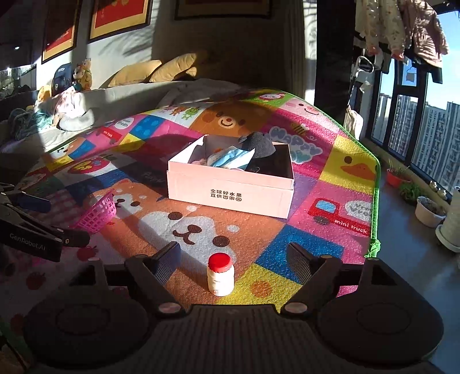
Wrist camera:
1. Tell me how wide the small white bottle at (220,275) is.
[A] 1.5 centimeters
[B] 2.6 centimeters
[B]
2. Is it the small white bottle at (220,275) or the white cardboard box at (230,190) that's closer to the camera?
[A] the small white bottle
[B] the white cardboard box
[A]
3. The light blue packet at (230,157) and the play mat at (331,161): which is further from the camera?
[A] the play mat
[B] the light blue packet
[A]
